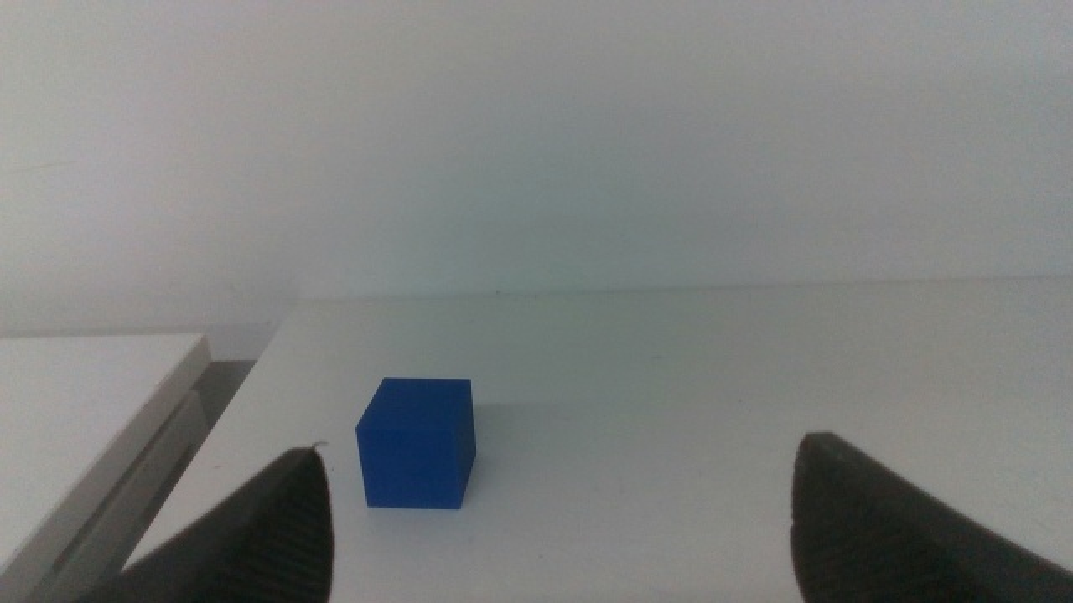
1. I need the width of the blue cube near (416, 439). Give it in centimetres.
Close to 7 cm.
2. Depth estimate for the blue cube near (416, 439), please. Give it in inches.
Somewhere near 15 in.
